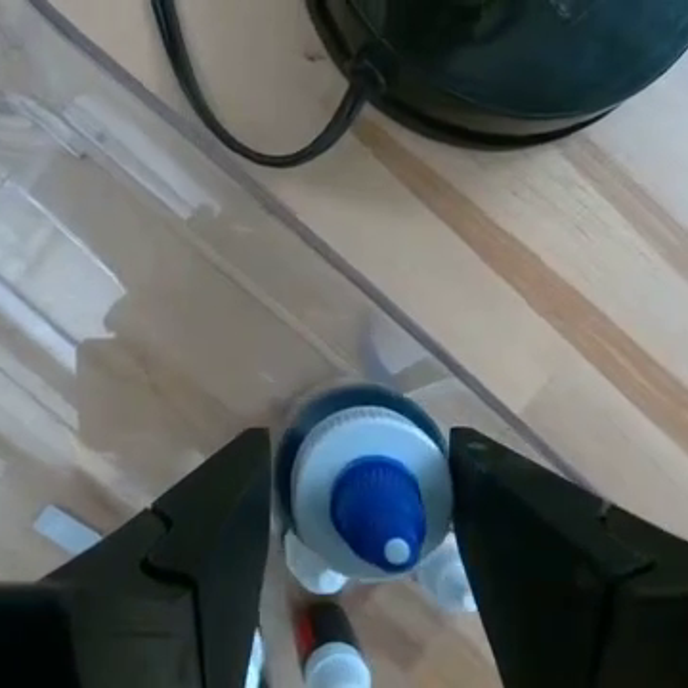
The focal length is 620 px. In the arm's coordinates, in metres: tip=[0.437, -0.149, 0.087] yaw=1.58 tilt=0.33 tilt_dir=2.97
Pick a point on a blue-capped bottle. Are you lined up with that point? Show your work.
Blue-capped bottle: pixel (367, 492)
Spot straight below the gripper: (366, 449)
Gap right in the image: about -0.003 m
Gap up in the image: about -0.002 m
Image right, in the arm's axes = (cos(yaw), sin(yaw)) = (cos(1.58), sin(1.58)) = (-0.009, 1.000)
Image up, in the arm's axes = (-sin(yaw), cos(yaw)) = (-1.000, -0.009)
Move = gap right * image right + gap up * image up = -0.003 * (-0.009, 1.000) + (-0.002) * (-1.000, -0.009) = (0.002, -0.003) m
Target = tip + move = (0.437, -0.149) + (0.002, -0.003) = (0.439, -0.152) m
Distance to move = sqrt(0.002^2 + (-0.003)^2) = 0.004 m
Lined up (within 0.02 m)? 0.004 < 0.02, so yes
